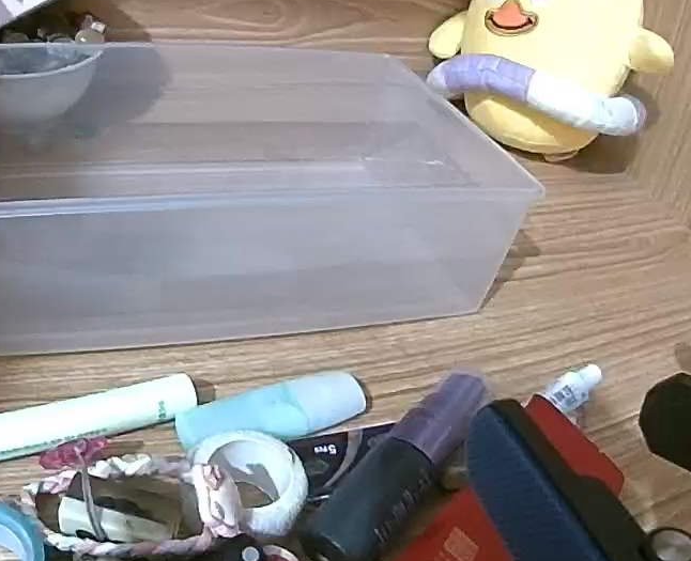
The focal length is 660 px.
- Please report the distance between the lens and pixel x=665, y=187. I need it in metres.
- The camera is 0.494 metres from pixel x=665, y=187.
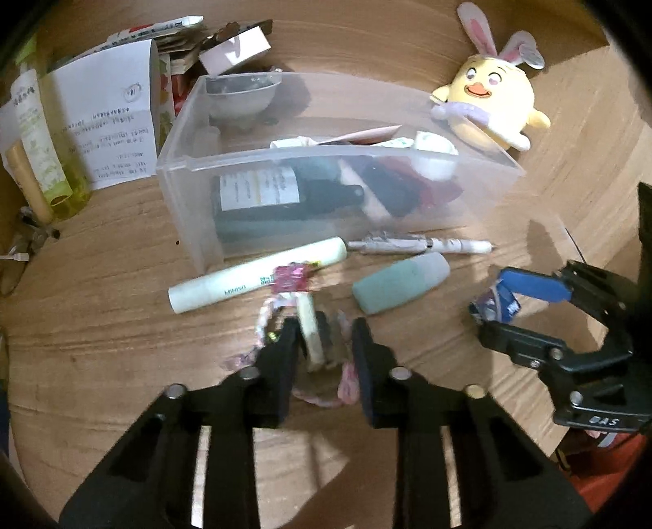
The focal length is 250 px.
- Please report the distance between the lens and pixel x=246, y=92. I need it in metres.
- The camera is 0.188 metres from pixel x=246, y=92.
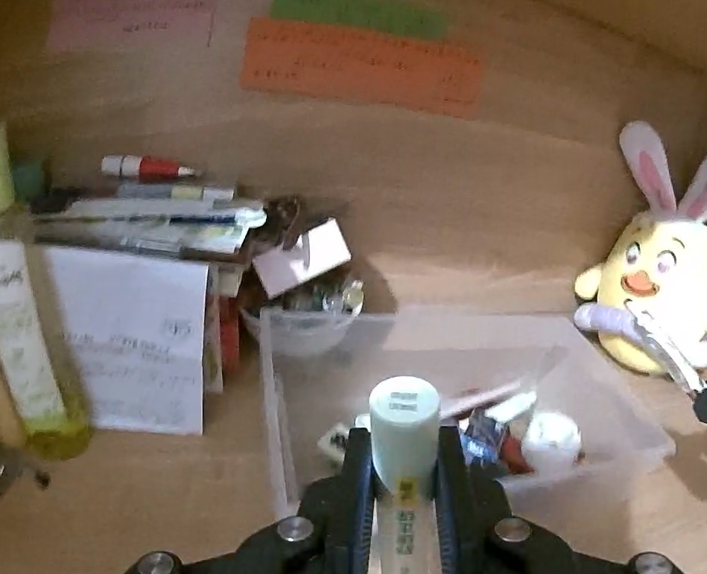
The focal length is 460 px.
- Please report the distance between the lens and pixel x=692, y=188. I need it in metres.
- The camera is 0.412 metres from pixel x=692, y=188.
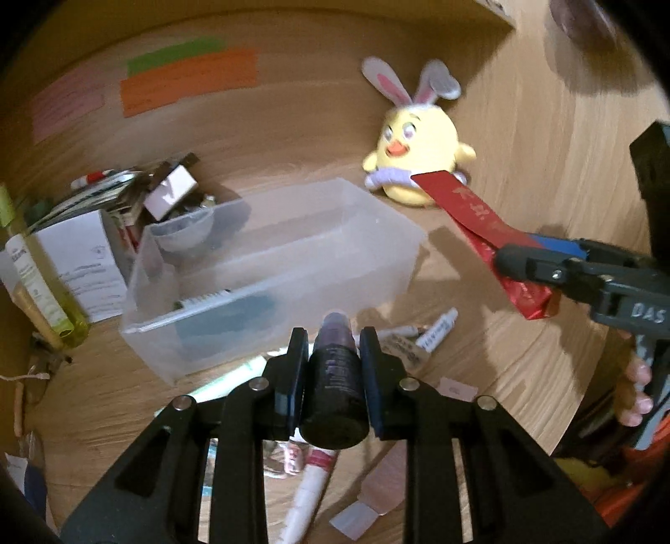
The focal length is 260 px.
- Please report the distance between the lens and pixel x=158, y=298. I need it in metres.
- The camera is 0.209 metres from pixel x=158, y=298.
